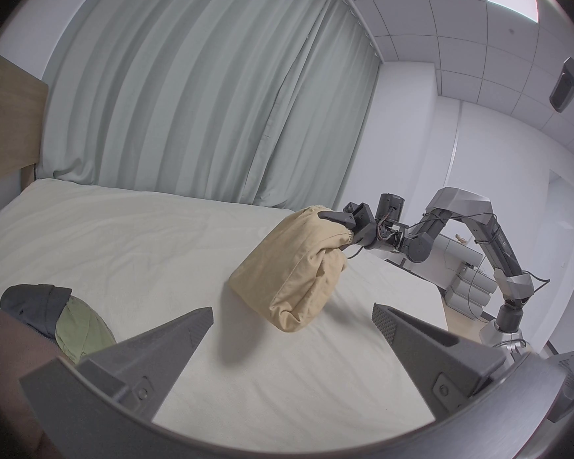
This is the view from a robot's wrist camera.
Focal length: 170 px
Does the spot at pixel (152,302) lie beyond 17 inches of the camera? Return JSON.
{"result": false}
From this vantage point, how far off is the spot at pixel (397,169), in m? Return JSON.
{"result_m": 1.746}
